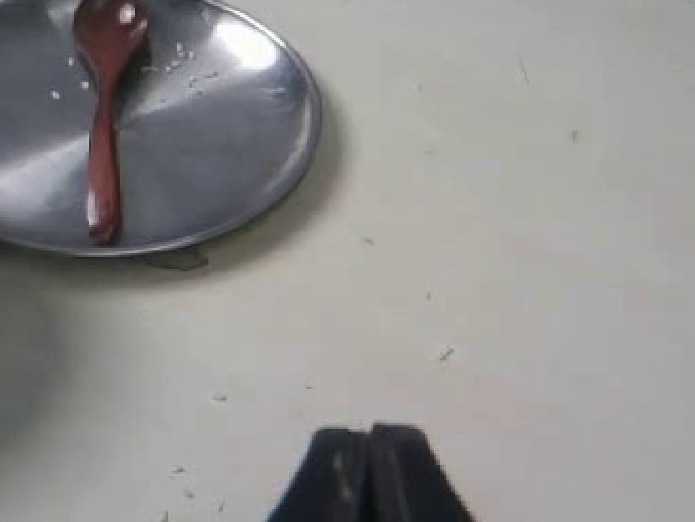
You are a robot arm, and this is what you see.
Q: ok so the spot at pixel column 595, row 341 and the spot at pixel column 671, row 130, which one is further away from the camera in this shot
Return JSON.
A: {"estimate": "spot at pixel column 671, row 130"}
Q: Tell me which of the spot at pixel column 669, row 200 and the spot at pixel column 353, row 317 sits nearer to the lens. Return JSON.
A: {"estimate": "spot at pixel column 353, row 317"}
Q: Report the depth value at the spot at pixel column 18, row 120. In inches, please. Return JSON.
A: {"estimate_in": 18.2}
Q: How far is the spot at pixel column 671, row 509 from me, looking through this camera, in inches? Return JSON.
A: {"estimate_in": 14.1}
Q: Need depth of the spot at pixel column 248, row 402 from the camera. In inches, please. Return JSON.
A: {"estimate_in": 14.7}
